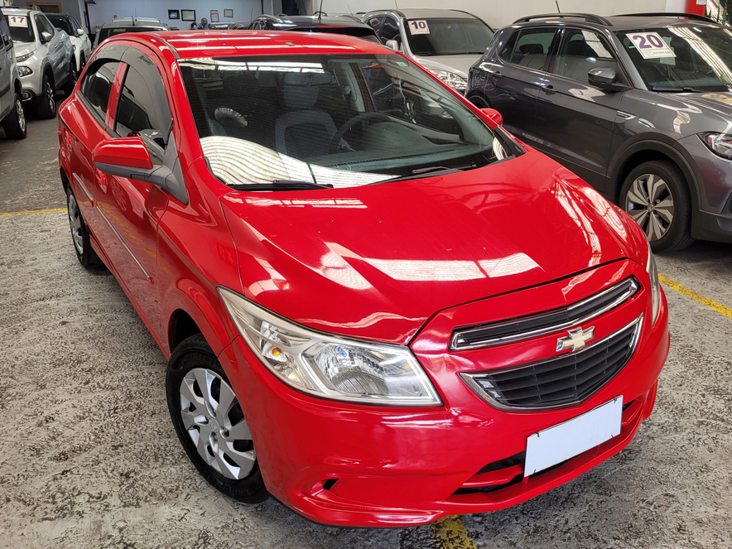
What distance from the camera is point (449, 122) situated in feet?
8.64

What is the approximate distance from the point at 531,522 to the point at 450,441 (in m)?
0.69

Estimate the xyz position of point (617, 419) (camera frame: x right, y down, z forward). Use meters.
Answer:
(0.73, 0.42, 1.79)

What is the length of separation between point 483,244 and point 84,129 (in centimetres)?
237

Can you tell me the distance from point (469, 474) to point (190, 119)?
153 cm

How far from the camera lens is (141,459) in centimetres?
228

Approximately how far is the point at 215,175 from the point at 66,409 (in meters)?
1.29

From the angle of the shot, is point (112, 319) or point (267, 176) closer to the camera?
point (267, 176)

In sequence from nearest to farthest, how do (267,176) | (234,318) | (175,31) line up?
(234,318) < (267,176) < (175,31)

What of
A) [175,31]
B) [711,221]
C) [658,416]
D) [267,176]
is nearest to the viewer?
[267,176]

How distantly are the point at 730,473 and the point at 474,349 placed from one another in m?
1.32

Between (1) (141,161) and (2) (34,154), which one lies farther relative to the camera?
(2) (34,154)

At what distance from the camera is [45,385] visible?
9.01 ft

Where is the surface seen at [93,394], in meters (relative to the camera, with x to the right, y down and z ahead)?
(-1.19, 0.52, 2.68)

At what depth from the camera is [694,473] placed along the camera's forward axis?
220 centimetres

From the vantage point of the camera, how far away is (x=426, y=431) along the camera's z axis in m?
1.51

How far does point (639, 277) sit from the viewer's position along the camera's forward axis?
6.23ft

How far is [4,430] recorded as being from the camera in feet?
8.03

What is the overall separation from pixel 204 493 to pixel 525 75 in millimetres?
4458

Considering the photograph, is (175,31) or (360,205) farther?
(175,31)

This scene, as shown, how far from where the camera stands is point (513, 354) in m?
1.58

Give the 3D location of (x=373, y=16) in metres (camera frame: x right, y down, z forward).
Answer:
(0.11, -3.69, 8.70)

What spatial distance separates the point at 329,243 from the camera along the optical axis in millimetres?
1777
